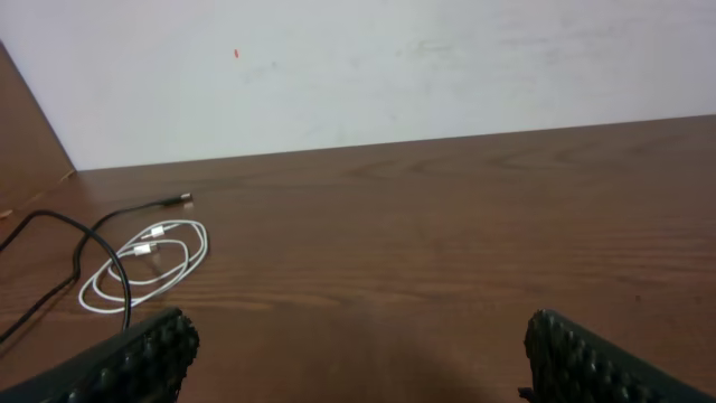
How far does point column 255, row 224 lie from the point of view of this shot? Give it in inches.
17.4 in
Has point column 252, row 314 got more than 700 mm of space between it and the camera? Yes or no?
no
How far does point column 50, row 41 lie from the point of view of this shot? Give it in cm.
53.6 cm
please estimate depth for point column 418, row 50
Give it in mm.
538 mm
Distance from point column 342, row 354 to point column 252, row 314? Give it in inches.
3.7 in
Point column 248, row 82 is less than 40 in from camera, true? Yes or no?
yes
